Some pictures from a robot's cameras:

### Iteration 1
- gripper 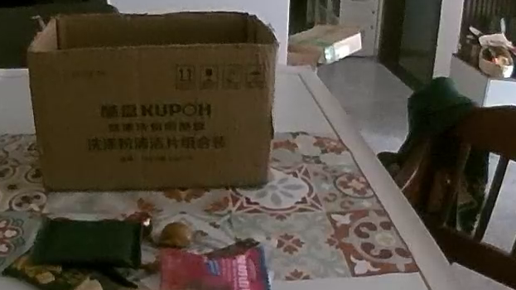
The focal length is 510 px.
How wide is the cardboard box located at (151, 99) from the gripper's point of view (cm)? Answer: 22.8 centimeters

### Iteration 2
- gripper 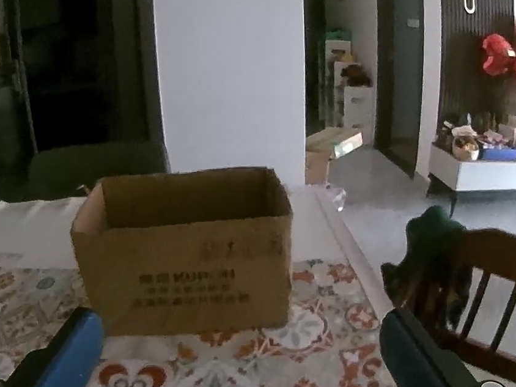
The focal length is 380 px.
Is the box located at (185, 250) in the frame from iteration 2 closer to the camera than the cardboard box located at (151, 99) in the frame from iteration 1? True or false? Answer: true
